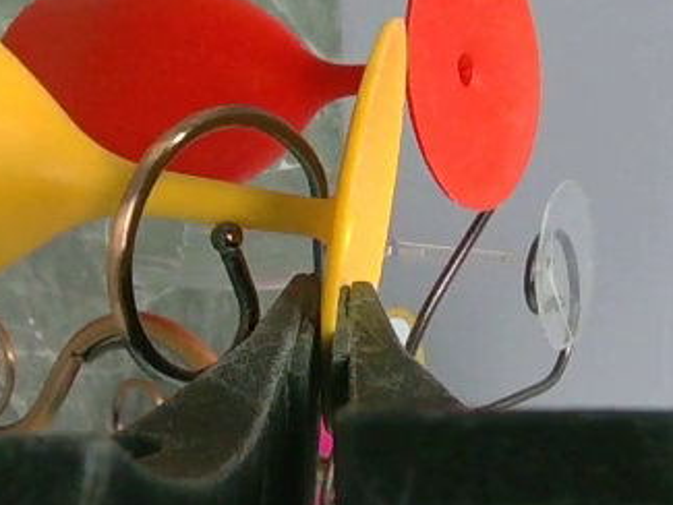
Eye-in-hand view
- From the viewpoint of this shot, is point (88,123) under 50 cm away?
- Yes.
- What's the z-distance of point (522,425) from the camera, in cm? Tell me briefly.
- About 3.4 cm.
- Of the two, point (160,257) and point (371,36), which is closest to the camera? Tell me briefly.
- Point (160,257), it seems.
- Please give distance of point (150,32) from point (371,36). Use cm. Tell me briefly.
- 49.0 cm
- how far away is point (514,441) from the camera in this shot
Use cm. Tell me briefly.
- Roughly 3.4 cm from the viewpoint.
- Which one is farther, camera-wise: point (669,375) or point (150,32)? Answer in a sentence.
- That's point (669,375).
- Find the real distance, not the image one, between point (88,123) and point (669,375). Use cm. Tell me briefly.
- Somewhere around 51.6 cm.
